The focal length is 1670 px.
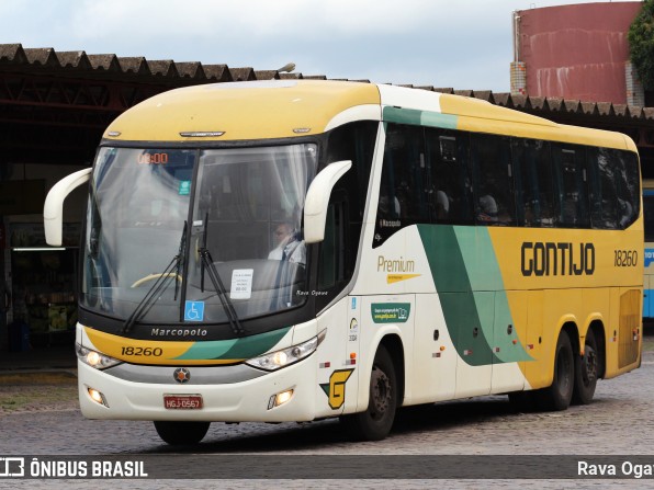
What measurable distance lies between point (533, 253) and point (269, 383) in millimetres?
6329

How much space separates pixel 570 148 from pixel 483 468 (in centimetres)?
917

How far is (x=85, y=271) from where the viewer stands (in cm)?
1551

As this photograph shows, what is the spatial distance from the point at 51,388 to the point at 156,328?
12.5m

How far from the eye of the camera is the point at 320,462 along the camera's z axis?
1397cm

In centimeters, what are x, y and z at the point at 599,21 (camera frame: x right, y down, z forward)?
(1141, -937, 6990)

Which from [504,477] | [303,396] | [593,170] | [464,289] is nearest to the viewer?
[504,477]

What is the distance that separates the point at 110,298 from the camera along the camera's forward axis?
15.2 meters

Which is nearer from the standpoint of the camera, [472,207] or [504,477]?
[504,477]

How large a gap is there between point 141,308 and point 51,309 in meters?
24.2

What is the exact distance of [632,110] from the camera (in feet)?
132

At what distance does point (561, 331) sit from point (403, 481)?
9163 mm

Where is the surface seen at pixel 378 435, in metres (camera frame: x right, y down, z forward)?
(0.50, 1.85, 16.23)

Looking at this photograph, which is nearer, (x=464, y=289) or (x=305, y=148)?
(x=305, y=148)

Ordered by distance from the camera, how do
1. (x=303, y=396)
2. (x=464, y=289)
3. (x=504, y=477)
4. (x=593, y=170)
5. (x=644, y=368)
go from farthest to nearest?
(x=644, y=368), (x=593, y=170), (x=464, y=289), (x=303, y=396), (x=504, y=477)

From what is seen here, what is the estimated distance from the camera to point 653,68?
6871cm

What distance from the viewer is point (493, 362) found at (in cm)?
1898

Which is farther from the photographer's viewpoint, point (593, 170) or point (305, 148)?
point (593, 170)

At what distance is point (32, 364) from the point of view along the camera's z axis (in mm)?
32003

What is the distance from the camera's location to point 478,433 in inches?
688

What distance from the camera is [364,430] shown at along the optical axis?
630 inches

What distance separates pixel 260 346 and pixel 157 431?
106 inches

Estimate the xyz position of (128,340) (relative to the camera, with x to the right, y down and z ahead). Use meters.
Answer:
(-1.77, 0.85, 14.94)
